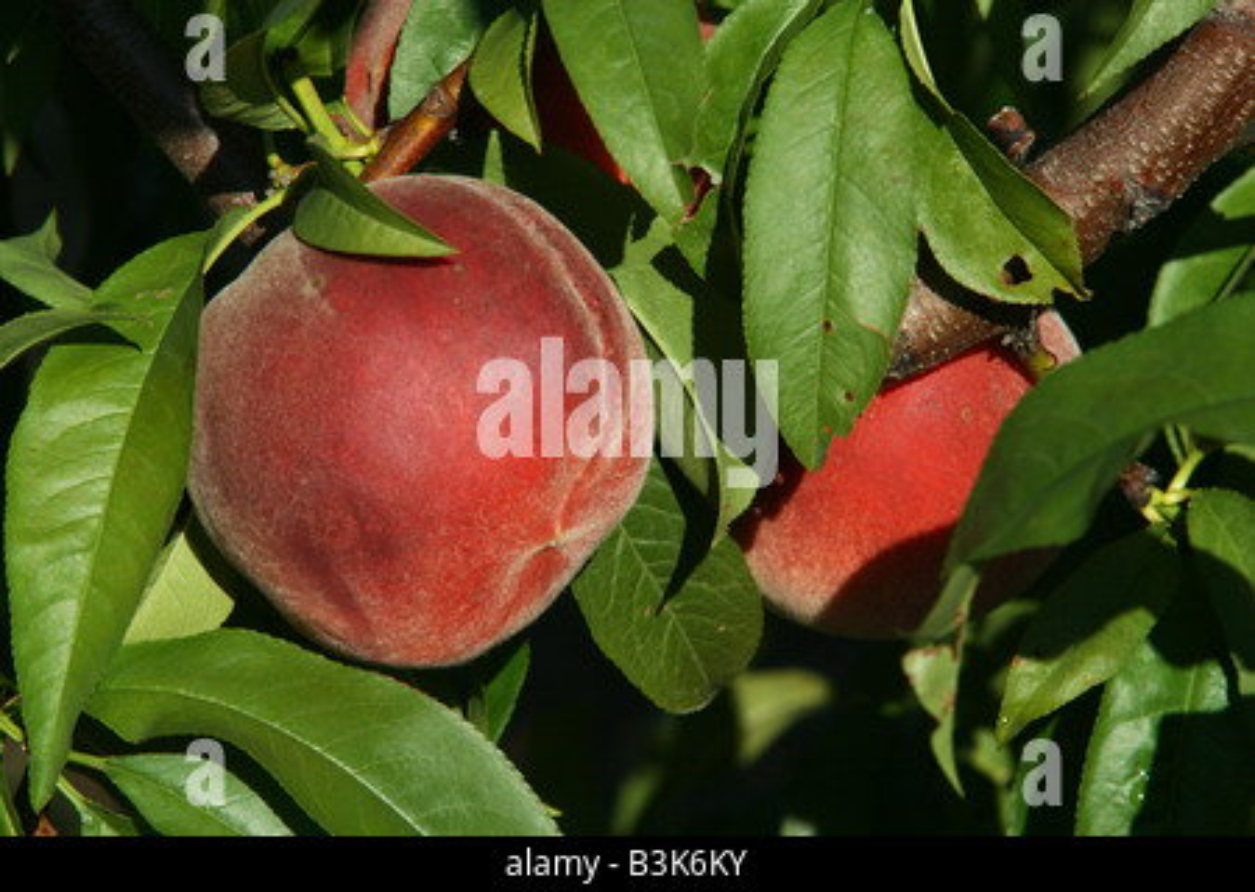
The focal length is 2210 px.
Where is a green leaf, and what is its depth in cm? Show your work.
Location: (324, 737)
Edge pixels: (118, 659), (553, 826)
Size in the image = √((553 − 118)² + (826 − 659)²) = 466 px
Real size ≈ 7.2 cm
Depth = focal length × real size ÷ size in the image = 2210 × 7.2 ÷ 466 = 34.1 cm
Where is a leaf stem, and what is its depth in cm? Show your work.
Location: (241, 227)
Edge pixels: (202, 268), (285, 190)
Size in the image = √((285 − 202)² + (268 − 190)²) = 114 px
Real size ≈ 1.8 cm
Depth = focal length × real size ÷ size in the image = 2210 × 1.8 ÷ 114 = 34.9 cm
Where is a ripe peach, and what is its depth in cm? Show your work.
Location: (402, 427)
Edge pixels: (313, 634), (520, 199)
Size in the image = √((520 − 313)² + (634 − 199)²) = 482 px
Real size ≈ 7.3 cm
Depth = focal length × real size ÷ size in the image = 2210 × 7.3 ÷ 482 = 33.5 cm
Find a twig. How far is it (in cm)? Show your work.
Location: (419, 129)
Edge pixels: (366, 182), (469, 59)
Size in the image = √((469 − 366)² + (182 − 59)²) = 160 px
Real size ≈ 2.6 cm
Depth = focal length × real size ÷ size in the image = 2210 × 2.6 ÷ 160 = 35.9 cm
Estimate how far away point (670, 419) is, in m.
0.360
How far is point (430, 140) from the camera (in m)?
0.355
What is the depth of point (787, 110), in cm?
33.6
